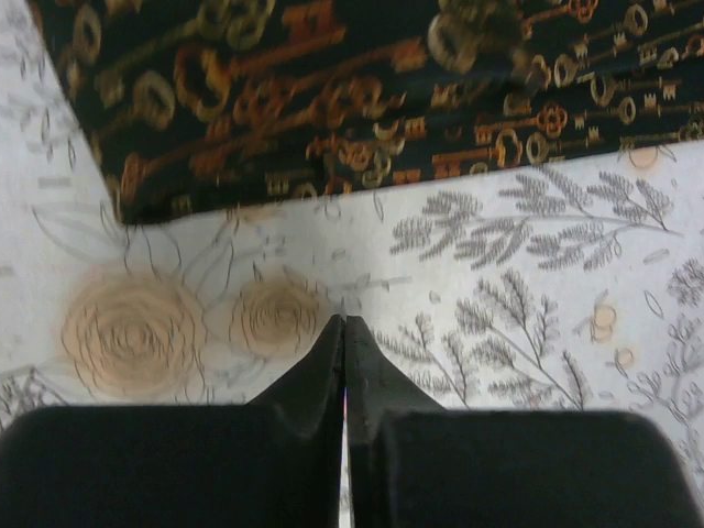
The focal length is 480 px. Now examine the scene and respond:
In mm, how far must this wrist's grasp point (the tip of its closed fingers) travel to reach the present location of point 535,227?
73

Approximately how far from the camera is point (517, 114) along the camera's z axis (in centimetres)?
14.8

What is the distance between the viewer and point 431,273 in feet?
0.517

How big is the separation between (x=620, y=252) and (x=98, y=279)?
17.5 cm

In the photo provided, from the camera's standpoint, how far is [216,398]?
0.487ft

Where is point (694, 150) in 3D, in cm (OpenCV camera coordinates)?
(12.4, -4.1, 17.2)

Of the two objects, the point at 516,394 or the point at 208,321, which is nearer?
the point at 208,321

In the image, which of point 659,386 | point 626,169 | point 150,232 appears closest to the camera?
point 150,232

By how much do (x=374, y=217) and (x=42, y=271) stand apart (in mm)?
97

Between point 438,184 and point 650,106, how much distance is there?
0.077 metres

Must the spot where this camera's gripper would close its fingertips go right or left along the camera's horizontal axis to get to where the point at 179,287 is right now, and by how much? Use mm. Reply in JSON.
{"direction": "left", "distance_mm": 50}

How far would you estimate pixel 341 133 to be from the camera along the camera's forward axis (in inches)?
5.37

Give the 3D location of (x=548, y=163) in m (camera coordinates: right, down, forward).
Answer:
(0.066, -0.034, 0.160)

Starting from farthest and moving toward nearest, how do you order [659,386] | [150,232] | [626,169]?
[659,386]
[626,169]
[150,232]

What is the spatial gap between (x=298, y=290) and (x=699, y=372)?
0.167 meters

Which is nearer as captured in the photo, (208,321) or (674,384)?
(208,321)

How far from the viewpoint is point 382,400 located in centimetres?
8.1

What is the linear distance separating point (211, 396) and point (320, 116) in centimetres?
9.1

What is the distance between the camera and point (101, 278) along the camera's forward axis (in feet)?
0.444

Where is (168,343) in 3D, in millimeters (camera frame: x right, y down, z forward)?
(-55, 24, 142)

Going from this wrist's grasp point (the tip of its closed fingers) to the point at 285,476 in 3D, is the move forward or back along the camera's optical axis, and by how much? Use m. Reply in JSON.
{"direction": "back", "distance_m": 0.110}

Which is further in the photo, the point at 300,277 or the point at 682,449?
the point at 682,449

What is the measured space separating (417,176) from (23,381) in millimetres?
131

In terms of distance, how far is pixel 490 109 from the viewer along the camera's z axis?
0.146 meters

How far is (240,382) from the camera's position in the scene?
14.9 cm

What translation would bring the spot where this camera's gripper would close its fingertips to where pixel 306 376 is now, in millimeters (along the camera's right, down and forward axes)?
(-8, 2, -55)

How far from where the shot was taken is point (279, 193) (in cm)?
13.9
